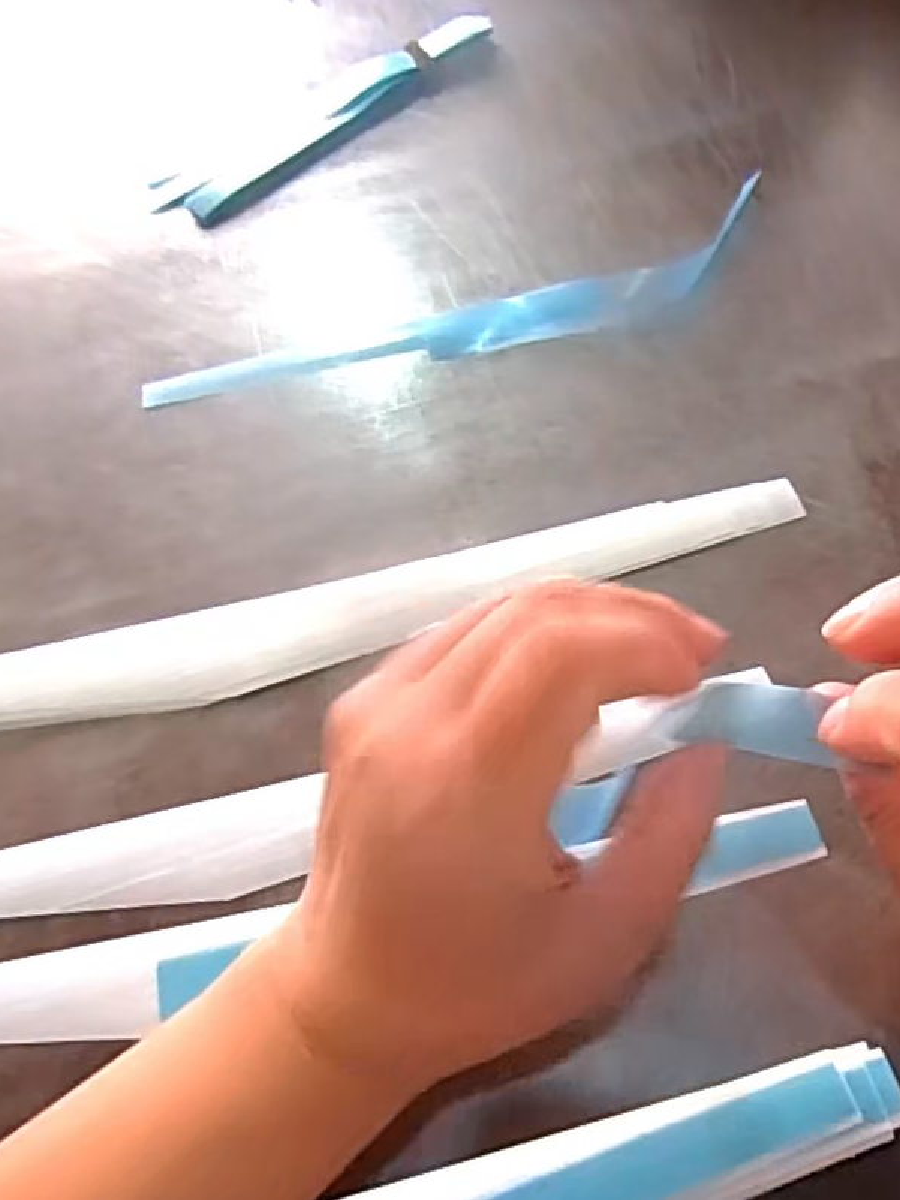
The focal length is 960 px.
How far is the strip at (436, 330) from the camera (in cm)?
44.3
